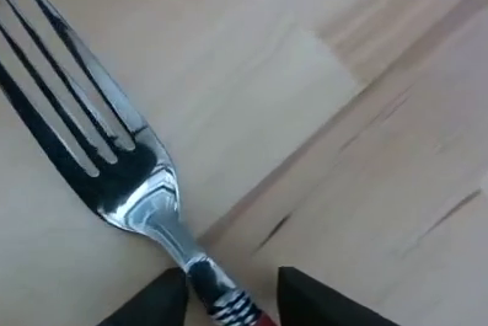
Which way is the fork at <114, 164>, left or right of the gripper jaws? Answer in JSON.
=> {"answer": "left"}
